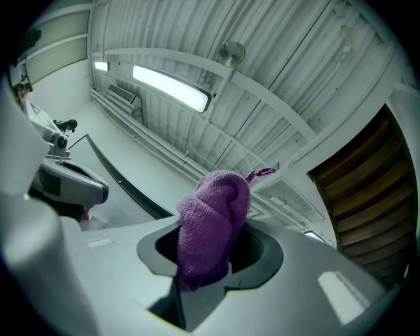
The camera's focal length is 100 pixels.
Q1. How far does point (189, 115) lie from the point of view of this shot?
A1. In camera coordinates, point (189, 115) has a depth of 1.36 m.

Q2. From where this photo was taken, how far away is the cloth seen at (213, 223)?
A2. In camera coordinates, the cloth seen at (213, 223) has a depth of 0.06 m.

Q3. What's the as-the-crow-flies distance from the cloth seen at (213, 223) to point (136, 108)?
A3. The segment joining the cloth seen at (213, 223) and point (136, 108) has a length of 2.40 m.

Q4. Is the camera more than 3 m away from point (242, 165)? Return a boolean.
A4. False

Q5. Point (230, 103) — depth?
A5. From the viewpoint of this photo, point (230, 103) is 1.02 m away.

